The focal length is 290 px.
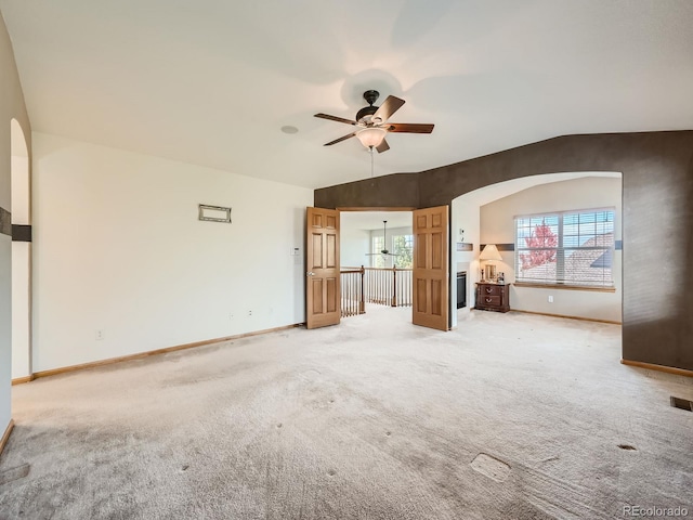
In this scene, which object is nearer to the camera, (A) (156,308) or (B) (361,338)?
(A) (156,308)

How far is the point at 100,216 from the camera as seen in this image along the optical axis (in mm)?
3510

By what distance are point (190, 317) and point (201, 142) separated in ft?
7.89

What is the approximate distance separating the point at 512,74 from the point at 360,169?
270 centimetres

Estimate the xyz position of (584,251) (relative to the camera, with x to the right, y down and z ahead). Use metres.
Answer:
(4.84, -0.17, 5.91)

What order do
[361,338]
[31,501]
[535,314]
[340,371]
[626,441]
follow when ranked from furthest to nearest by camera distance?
[535,314], [361,338], [340,371], [626,441], [31,501]

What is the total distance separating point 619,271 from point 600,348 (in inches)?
93.2

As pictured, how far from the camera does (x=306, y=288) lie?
5340 mm

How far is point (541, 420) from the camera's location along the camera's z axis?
2316 millimetres

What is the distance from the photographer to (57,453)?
1.95 meters

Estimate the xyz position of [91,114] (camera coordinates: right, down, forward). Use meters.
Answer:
(-2.51, -1.43, 2.85)

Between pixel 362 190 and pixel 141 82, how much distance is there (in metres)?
3.59

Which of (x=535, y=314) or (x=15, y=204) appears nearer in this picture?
(x=15, y=204)

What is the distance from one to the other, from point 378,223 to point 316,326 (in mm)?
5579

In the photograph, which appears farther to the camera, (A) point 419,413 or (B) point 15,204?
(B) point 15,204

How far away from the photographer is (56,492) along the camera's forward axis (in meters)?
1.63

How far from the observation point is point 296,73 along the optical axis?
2.29 metres

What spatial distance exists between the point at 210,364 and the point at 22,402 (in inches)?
61.5

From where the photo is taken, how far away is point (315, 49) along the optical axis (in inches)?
80.3

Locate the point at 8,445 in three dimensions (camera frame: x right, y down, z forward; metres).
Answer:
(-2.33, 1.28, 2.00)

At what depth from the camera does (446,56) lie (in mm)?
2105

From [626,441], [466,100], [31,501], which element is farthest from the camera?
[466,100]

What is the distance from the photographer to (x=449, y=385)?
2953mm
